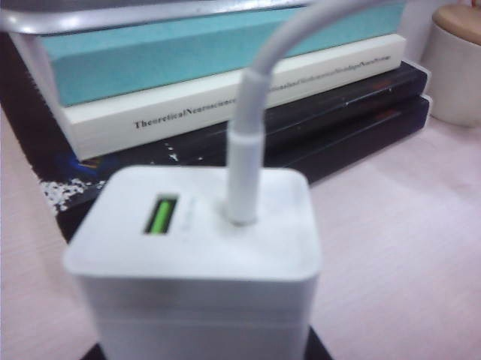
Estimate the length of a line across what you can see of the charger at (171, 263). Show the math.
Physical size ≈ 4.7 cm
Edges: (64, 263), (320, 263)
Size in pixels = 320 - 64 = 256 px
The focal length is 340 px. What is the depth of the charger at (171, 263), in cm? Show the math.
Distance from the camera = focal length · physical size / size in pixels = 340 · 4.7 / 256 = 6.2 cm
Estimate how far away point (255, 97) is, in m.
0.063
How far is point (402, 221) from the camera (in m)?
0.212
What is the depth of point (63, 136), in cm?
16.5
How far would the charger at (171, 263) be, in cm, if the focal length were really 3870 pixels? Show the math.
Distance from the camera = focal length · physical size / size in pixels = 3870 · 4.7 / 256 = 71.1 cm
